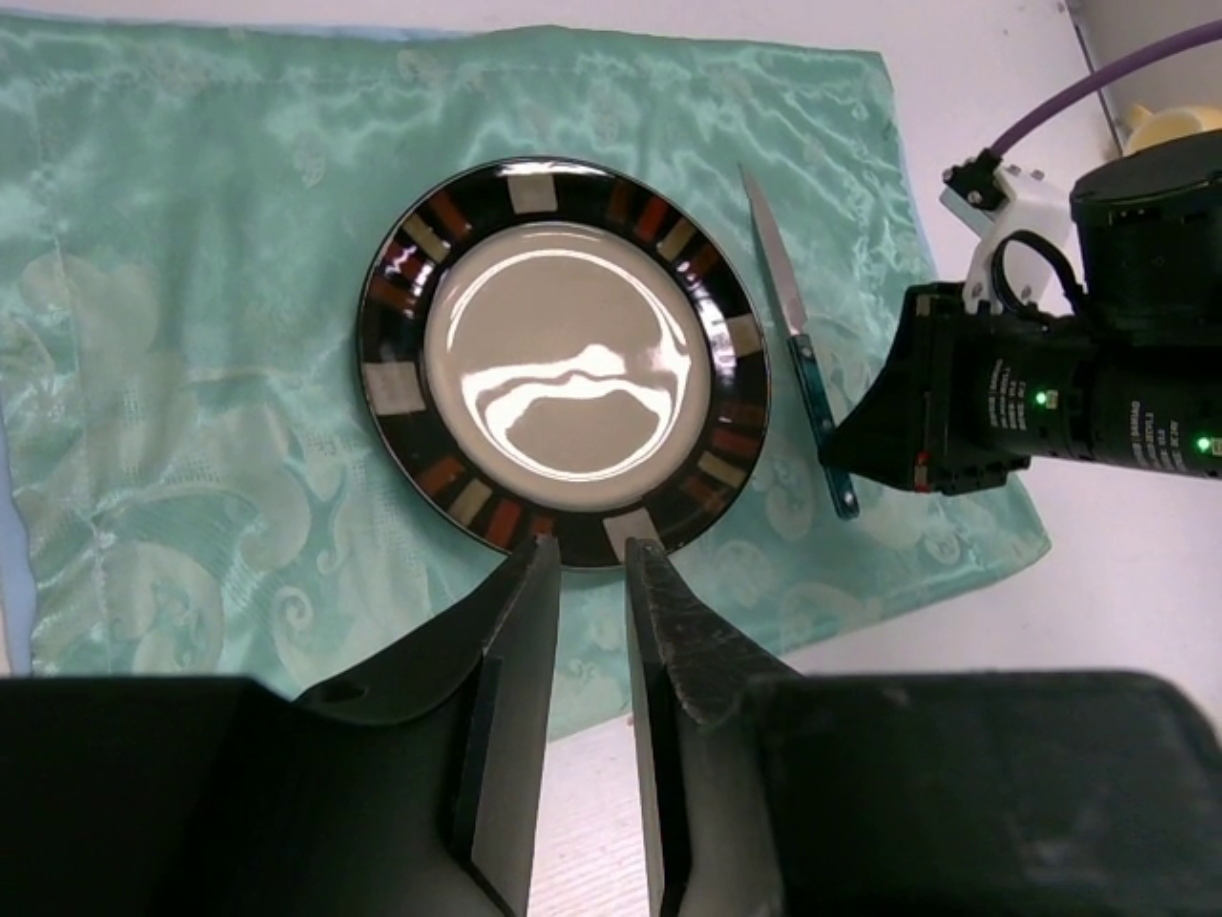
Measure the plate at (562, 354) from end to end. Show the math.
Actual span ≈ 22.0 cm
Endpoints: (359, 362), (766, 362)
Apparent span = 766 − 359 = 407 px
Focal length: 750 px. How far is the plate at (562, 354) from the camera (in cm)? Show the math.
Distance from the camera = focal length × actual span ÷ apparent span = 750 × 22.0 ÷ 407 = 40.5 cm
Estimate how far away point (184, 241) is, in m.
0.342
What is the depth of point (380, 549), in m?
0.345
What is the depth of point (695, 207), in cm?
45.4
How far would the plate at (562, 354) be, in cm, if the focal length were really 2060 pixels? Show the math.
Distance from the camera = focal length × actual span ÷ apparent span = 2060 × 22.0 ÷ 407 = 111.4 cm
